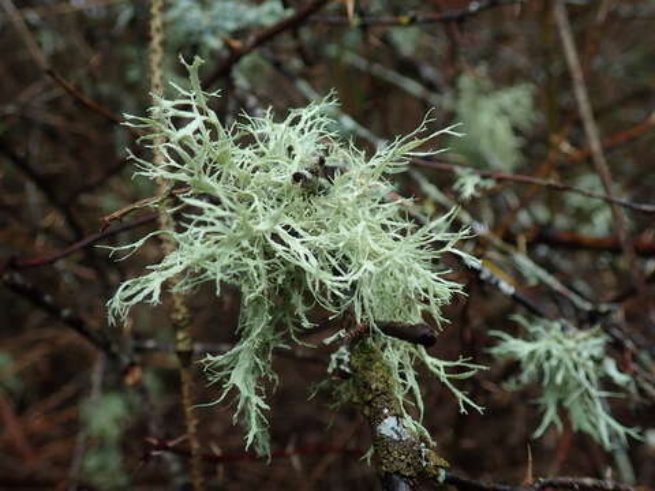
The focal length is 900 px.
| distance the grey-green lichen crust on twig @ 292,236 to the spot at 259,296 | 1.3 centimetres |
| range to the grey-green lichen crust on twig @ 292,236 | 17.0 centimetres |
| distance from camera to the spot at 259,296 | 16.7 centimetres |
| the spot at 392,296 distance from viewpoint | 17.2 centimetres |
